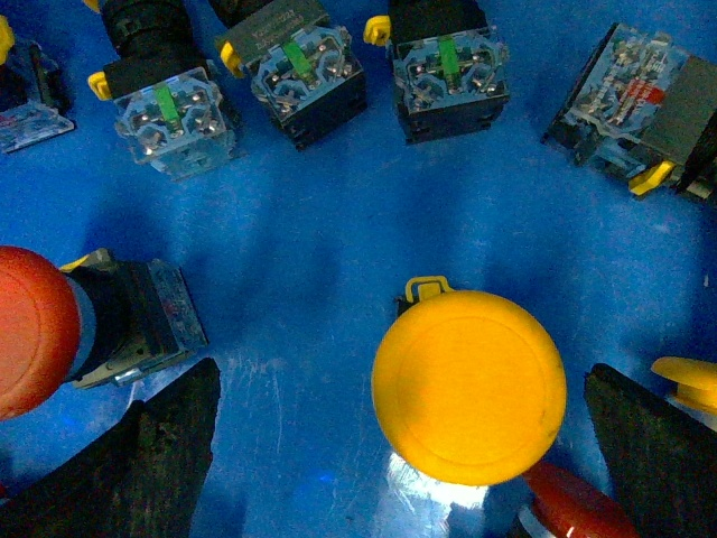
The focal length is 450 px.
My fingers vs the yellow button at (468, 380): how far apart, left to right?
right: 12 mm
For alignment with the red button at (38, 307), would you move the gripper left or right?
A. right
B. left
B.
